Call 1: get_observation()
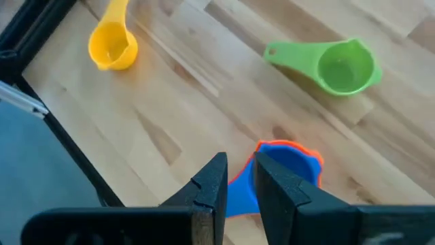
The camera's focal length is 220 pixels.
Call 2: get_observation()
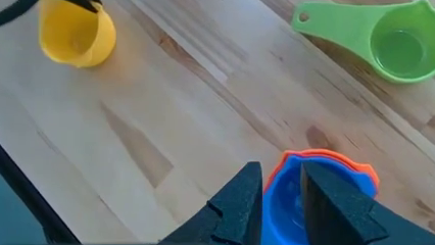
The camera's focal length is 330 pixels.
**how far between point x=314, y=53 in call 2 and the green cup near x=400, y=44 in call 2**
Straight line: 77 millimeters.

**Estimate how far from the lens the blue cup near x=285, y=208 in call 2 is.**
Depth: 261 millimeters.

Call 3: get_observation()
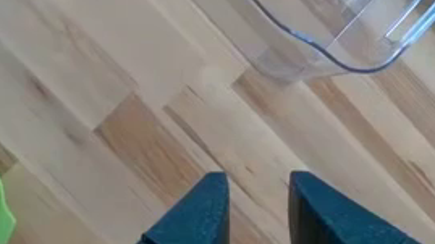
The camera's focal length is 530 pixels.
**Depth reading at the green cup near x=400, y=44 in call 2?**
Around 281 millimeters.

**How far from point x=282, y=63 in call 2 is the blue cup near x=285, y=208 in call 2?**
Estimated: 139 millimeters.

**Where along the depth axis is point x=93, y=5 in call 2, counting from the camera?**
Somewhere near 348 millimeters.

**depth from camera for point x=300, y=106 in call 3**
388 millimeters or so.

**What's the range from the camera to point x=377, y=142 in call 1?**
Around 276 millimeters.

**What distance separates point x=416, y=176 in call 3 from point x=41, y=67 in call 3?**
Looks like 290 millimeters.

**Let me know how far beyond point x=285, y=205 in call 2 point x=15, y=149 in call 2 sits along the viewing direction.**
Point x=15, y=149 in call 2 sits 147 millimeters further back.

